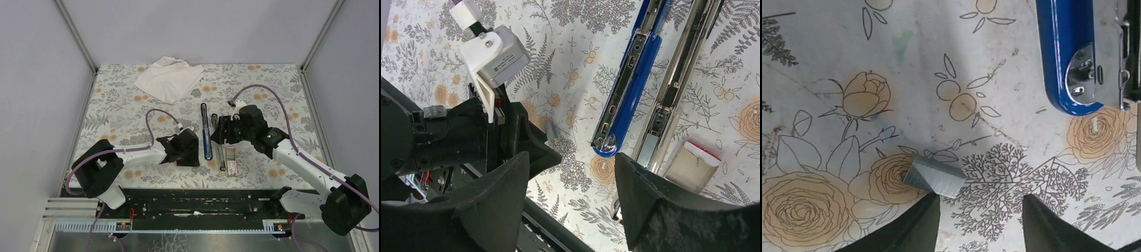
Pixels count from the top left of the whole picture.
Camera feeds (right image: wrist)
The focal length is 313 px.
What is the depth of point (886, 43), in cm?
11.2
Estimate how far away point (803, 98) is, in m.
0.110
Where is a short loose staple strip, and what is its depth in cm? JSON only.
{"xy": [933, 178], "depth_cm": 14.0}
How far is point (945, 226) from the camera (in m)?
0.160
